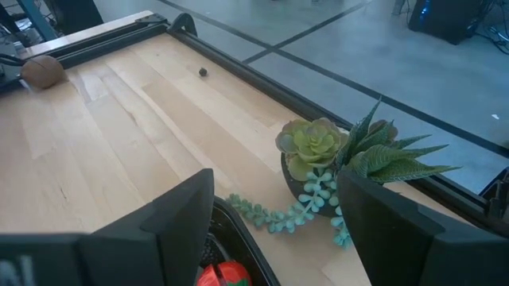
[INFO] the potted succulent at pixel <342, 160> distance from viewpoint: 221 millimeters.
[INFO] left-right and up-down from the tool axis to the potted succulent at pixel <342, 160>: Right 65 millimeters, then down 37 millimeters.
